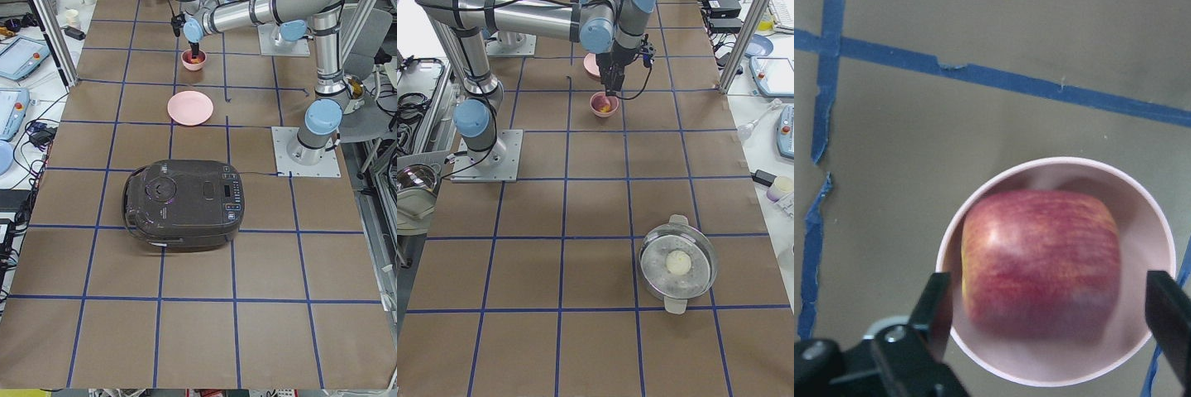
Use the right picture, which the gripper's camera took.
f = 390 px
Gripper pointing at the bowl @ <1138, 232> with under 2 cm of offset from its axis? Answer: No
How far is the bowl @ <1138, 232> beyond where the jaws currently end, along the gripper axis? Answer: Roughly 59 mm.
